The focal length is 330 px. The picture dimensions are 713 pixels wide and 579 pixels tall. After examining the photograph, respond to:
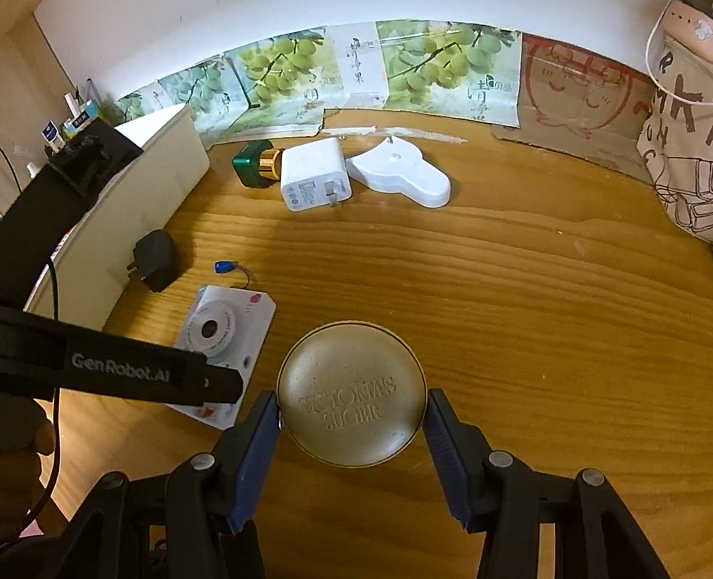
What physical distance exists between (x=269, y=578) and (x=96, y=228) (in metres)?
0.29

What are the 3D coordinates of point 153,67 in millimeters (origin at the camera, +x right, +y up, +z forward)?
(-322, 368, 361)

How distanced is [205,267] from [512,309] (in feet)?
0.77

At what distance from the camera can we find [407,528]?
0.437 feet

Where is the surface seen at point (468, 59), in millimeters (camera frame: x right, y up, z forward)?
(123, 255, 279)

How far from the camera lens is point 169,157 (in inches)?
10.71

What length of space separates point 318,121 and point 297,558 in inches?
15.86

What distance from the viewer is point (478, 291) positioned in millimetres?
199

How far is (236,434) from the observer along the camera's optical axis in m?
0.08

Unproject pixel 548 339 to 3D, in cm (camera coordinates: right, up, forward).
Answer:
(11.8, -2.9, 17.3)

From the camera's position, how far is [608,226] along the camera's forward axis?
20.8cm

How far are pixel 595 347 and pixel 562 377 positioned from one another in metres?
0.03

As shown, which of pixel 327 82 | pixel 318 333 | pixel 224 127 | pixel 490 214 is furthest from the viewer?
pixel 224 127

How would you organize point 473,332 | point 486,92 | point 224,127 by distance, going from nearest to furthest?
point 473,332 → point 486,92 → point 224,127

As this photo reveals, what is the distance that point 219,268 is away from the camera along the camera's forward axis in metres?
0.24

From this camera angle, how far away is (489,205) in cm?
23.6

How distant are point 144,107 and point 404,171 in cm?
53.3

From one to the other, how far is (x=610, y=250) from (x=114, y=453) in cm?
41.4

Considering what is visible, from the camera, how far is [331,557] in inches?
5.10

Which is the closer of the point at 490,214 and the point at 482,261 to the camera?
the point at 482,261

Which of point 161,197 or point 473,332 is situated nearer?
point 473,332

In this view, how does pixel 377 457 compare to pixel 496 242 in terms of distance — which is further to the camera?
pixel 496 242

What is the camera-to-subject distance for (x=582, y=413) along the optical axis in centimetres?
14.5
